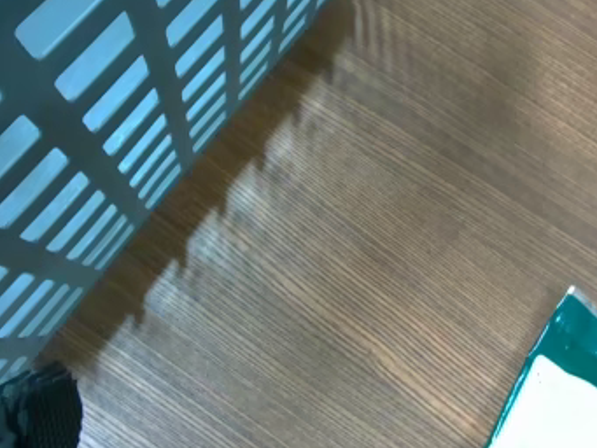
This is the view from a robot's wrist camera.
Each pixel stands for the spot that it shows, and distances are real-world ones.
> how far between the spot at (562, 14) and the spot at (219, 405)
about 34.6 centimetres
> Where along the depth axis is the spot at (219, 405), counting from the camera?
about 31.7 centimetres
> Quick one: the spot at (109, 193) or the spot at (526, 422), which is farther out from the camera?
the spot at (526, 422)
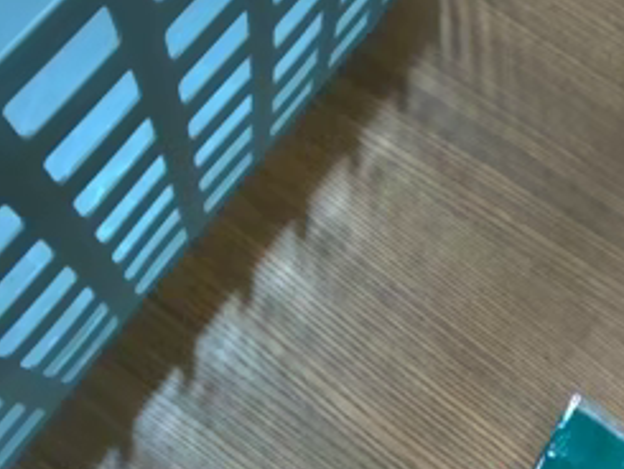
> how far between the spot at (314, 281) and the spot at (174, 57)
about 15.8 centimetres
> Where along the depth axis is the spot at (497, 100), counting from the camera?
about 37.0 centimetres
> Quick one: the spot at (609, 184) or the spot at (80, 245), which is farther out from the camera?
the spot at (609, 184)
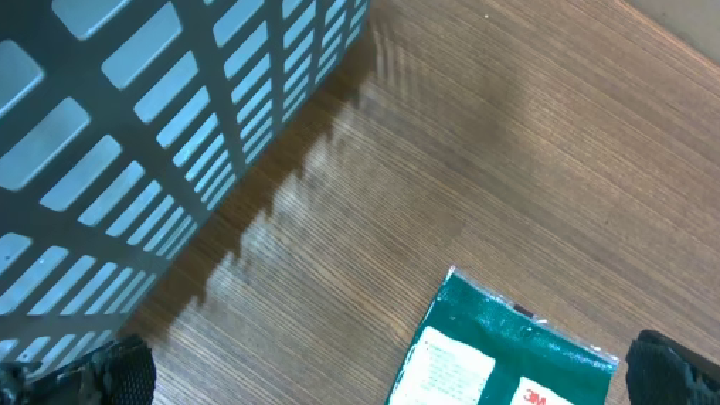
> how far between the spot at (339, 173) and the spot at (345, 189)
about 1.3 centimetres
> Where along the depth axis is the spot at (688, 368), counting from the camera?
about 7.2 centimetres
> Quick one: the spot at (160, 381) or the spot at (339, 173), which is farther out from the camera?
the spot at (339, 173)
